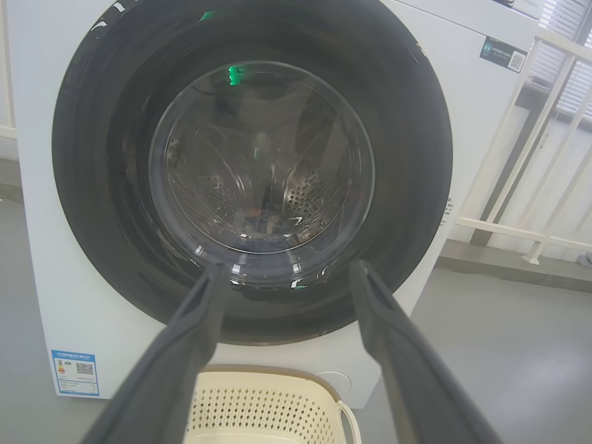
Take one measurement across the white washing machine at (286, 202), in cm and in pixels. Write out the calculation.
True size ≈ 60.0 cm
Endpoints: (25, 202), (459, 202)
Size in the image = 459 − 25 = 434 px
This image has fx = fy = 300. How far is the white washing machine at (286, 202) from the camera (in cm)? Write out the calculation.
Depth = focal length × true size / size in the image = 300 × 60.0 / 434 = 41.5 cm
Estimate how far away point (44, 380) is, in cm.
56.2
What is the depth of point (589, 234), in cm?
169.1
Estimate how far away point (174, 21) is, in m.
0.293
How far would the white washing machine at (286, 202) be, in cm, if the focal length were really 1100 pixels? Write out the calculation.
Depth = focal length × true size / size in the image = 1100 × 60.0 / 434 = 152.1 cm
